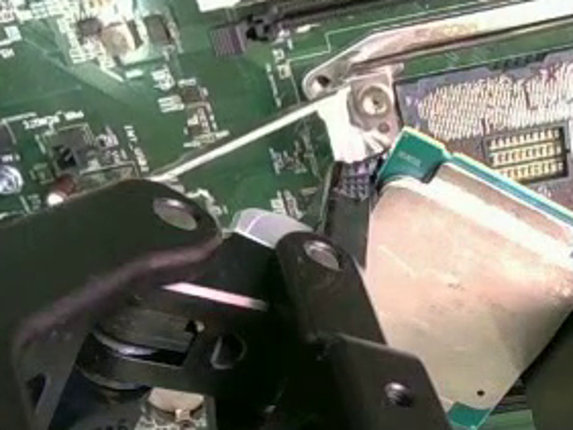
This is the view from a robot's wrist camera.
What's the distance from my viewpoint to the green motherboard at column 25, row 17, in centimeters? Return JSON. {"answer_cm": 20.7}
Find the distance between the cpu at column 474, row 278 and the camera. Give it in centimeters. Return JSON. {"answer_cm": 14.2}
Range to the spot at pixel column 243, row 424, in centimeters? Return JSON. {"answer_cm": 11.6}
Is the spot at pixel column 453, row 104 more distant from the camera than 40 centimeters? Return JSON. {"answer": false}
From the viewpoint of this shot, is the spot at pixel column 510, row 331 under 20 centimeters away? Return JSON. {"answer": true}
